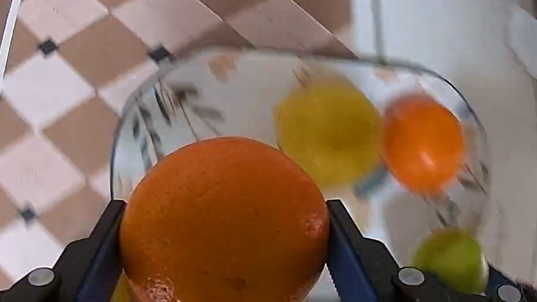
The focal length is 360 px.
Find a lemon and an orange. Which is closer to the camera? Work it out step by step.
Lemon: at (329, 126), depth ≈ 18.3 cm
Orange: at (225, 226), depth ≈ 9.0 cm
Depths: 9.0 < 18.3
Closer: orange
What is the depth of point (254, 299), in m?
0.090
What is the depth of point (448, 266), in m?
0.161
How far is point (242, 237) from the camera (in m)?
0.090
